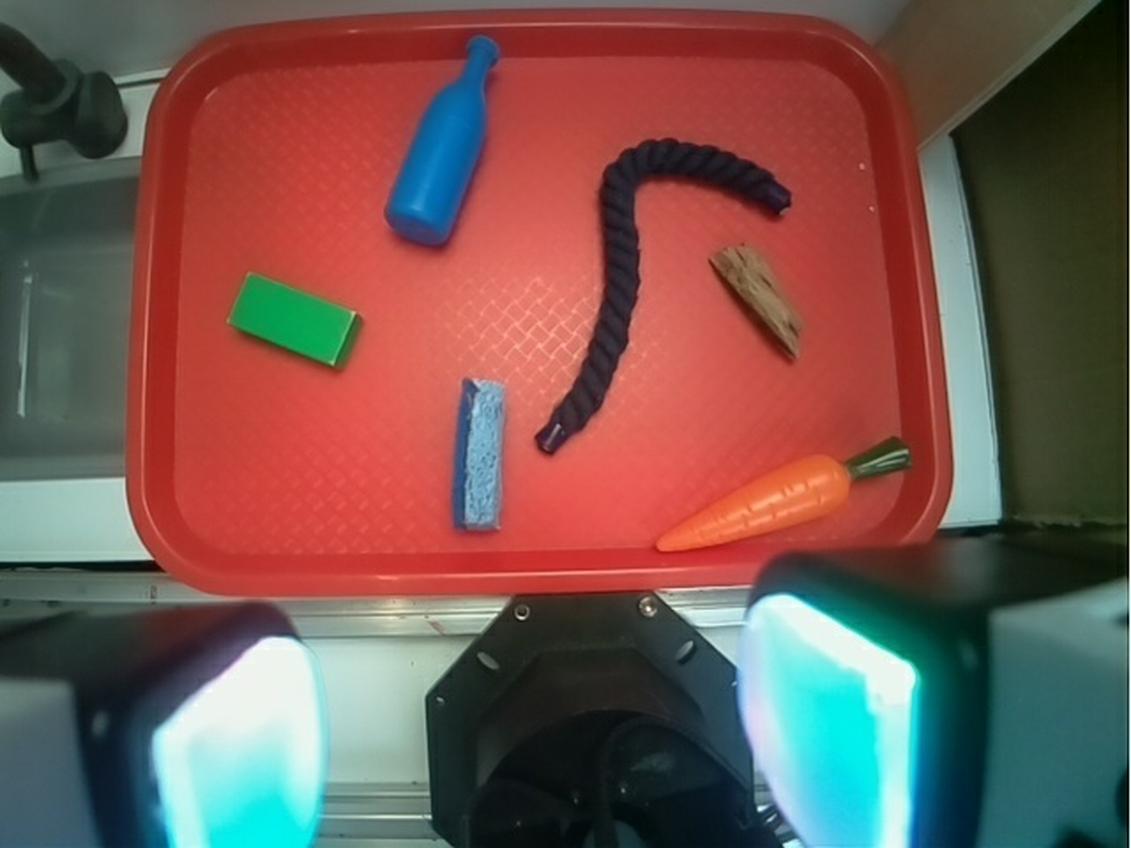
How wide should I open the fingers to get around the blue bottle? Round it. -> I'd estimate 3 centimetres.
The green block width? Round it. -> Roughly 3 centimetres.
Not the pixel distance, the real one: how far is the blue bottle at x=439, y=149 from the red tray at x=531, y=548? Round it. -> The distance is about 20 centimetres.
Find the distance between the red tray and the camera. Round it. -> The red tray sits about 29 centimetres away.
